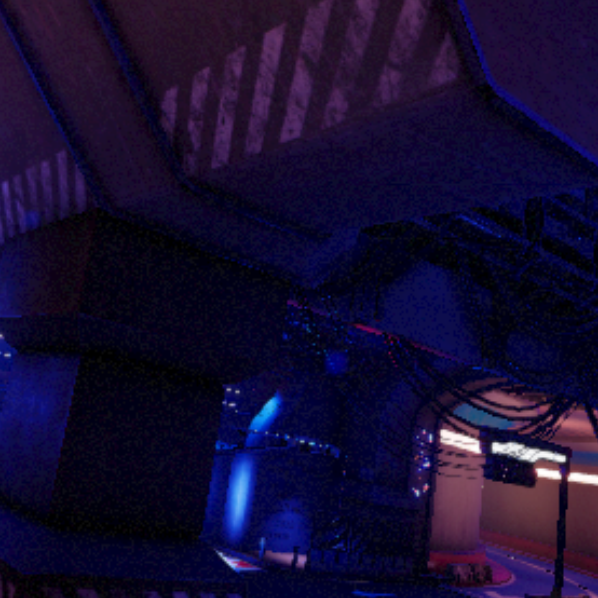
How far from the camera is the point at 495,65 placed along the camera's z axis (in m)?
4.07

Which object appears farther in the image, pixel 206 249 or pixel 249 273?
pixel 249 273

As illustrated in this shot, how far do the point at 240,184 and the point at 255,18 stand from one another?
1.58 m

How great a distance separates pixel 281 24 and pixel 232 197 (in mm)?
1977

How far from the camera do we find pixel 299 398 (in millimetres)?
39604

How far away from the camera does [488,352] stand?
1936 centimetres

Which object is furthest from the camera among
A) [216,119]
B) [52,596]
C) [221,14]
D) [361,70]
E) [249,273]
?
[249,273]

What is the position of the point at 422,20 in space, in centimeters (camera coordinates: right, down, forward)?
(66, -158, 409)

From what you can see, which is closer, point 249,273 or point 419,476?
point 249,273

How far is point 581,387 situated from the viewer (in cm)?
2254

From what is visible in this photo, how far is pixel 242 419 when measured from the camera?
150ft

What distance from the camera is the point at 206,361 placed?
8.36m

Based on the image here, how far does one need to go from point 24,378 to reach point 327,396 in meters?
33.9

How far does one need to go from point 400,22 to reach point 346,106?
68cm

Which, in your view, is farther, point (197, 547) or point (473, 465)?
point (473, 465)

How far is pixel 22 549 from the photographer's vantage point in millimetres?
6774

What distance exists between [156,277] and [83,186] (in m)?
1.31

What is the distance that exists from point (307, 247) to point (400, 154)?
261 centimetres

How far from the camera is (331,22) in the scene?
442 cm

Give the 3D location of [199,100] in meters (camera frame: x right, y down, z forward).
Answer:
(-0.82, -1.59, 5.44)

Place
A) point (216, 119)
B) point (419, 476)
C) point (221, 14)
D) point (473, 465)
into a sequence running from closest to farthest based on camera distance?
point (221, 14)
point (216, 119)
point (419, 476)
point (473, 465)

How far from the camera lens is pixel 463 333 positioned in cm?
1863

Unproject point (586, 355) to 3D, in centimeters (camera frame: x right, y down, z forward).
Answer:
(781, 155, 2166)
